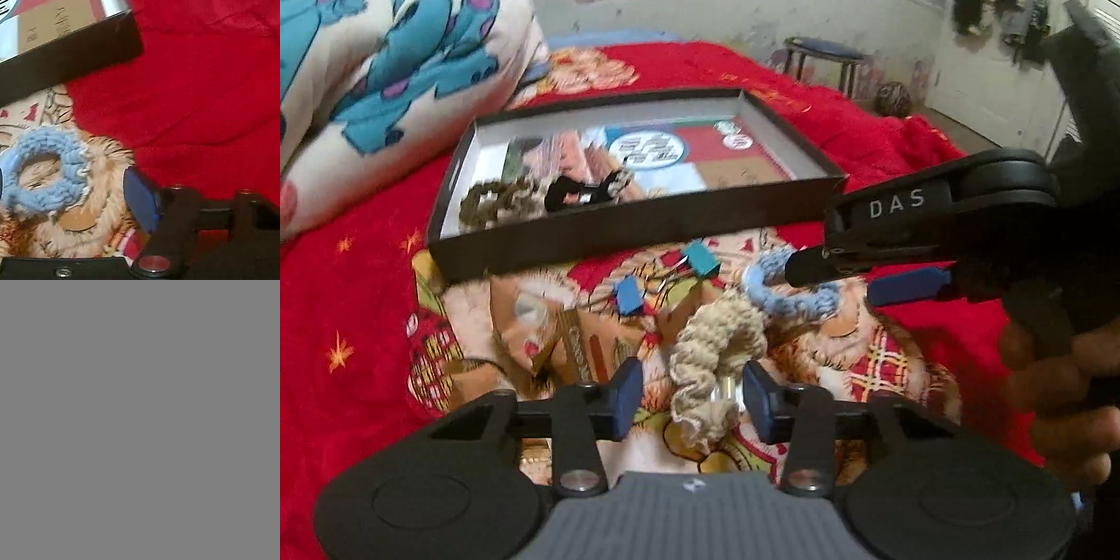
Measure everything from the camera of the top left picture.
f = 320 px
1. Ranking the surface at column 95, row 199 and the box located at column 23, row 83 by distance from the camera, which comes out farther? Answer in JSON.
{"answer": "box located at column 23, row 83"}
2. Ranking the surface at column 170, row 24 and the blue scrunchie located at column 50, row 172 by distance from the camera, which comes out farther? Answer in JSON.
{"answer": "surface at column 170, row 24"}
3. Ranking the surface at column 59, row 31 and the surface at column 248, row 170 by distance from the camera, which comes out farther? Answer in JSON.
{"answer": "surface at column 59, row 31"}
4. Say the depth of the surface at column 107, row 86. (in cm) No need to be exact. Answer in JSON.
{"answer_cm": 22}
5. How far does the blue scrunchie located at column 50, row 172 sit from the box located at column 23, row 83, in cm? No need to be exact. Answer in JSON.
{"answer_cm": 7}
